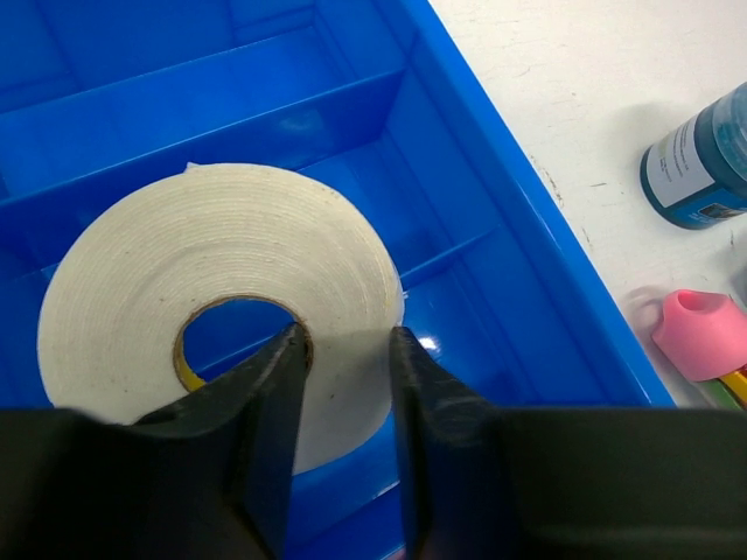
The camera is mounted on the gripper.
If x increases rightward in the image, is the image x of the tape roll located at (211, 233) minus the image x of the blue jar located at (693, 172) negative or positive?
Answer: negative
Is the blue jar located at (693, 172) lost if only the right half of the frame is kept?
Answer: no
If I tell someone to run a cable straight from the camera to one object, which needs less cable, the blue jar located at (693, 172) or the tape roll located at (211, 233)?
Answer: the tape roll
